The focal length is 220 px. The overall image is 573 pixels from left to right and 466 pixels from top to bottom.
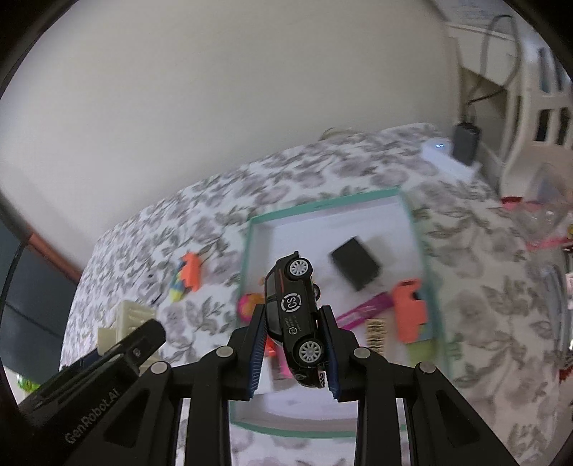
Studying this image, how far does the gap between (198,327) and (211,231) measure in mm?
190

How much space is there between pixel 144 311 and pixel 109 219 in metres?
0.899

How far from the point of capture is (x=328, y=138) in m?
0.484

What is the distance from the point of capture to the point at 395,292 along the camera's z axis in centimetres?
22.0

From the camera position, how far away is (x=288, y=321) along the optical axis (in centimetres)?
10.1

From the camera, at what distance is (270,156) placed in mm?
493

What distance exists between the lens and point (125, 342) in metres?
0.089

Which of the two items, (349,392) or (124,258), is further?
(124,258)

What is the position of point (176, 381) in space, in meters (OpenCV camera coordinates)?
(-0.043, 0.048, 0.064)

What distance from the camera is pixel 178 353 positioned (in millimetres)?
287

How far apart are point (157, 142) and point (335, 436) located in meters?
0.702

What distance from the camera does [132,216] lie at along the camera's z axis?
2.087ft

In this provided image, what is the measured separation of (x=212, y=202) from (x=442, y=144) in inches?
19.50

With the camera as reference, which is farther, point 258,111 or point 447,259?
point 258,111

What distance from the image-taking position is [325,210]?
12.81 inches

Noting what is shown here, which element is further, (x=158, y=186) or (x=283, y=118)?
(x=158, y=186)

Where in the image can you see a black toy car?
[297,315]

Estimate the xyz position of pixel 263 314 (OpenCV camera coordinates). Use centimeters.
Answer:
(-1.3, 3.1, 10.8)
